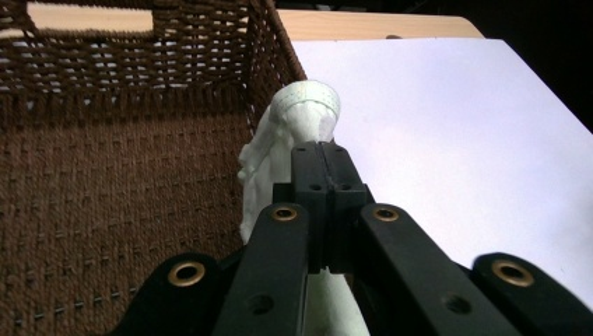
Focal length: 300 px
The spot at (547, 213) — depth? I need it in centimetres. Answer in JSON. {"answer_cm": 38.1}
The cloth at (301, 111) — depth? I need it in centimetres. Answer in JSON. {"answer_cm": 15.1}
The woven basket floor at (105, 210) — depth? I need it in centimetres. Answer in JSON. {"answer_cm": 23.4}
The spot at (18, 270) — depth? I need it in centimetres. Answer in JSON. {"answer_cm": 20.1}
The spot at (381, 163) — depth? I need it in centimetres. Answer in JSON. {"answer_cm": 34.0}
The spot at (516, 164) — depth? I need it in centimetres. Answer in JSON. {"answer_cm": 41.2}
